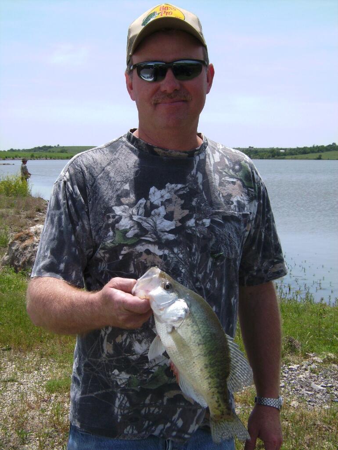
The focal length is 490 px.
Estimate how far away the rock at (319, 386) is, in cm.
600.0
